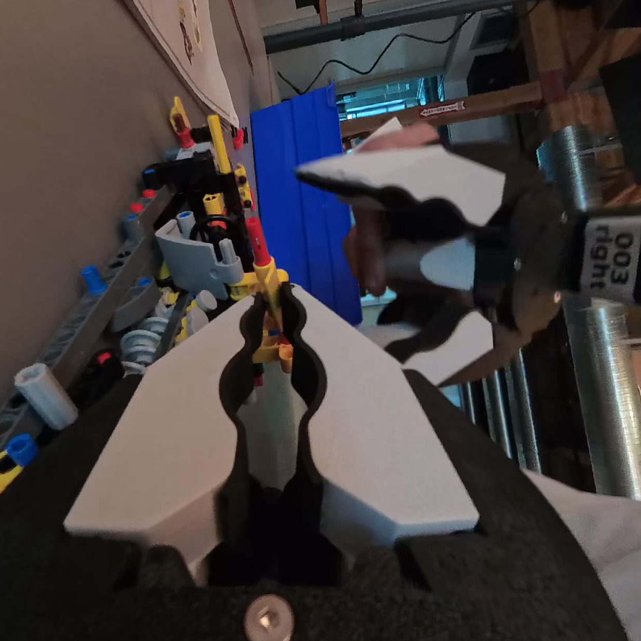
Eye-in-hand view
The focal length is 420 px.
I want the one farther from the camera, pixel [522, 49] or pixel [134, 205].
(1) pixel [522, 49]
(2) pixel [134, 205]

1

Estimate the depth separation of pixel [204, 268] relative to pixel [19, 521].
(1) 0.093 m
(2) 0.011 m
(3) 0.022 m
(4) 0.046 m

1

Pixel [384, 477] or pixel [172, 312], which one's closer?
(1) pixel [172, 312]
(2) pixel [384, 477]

2

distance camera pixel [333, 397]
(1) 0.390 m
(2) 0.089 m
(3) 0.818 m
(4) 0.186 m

2

